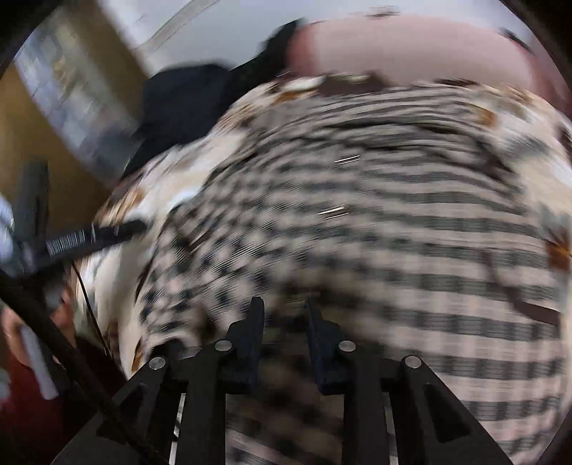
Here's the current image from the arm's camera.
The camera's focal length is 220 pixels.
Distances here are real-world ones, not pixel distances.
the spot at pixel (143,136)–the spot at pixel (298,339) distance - 82 centimeters
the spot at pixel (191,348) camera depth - 16 centimeters
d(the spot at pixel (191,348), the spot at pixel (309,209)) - 17 centimeters
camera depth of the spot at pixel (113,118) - 75 centimeters
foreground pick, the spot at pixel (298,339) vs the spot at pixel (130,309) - the spot at pixel (298,339)
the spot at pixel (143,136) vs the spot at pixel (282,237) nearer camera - the spot at pixel (282,237)
